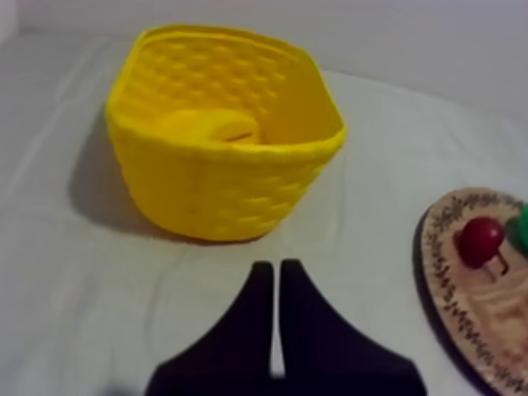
The yellow basket is roughly one hundred seventy-seven millimetres across.
The range from the camera to the yellow basket is three hundred seven millimetres.
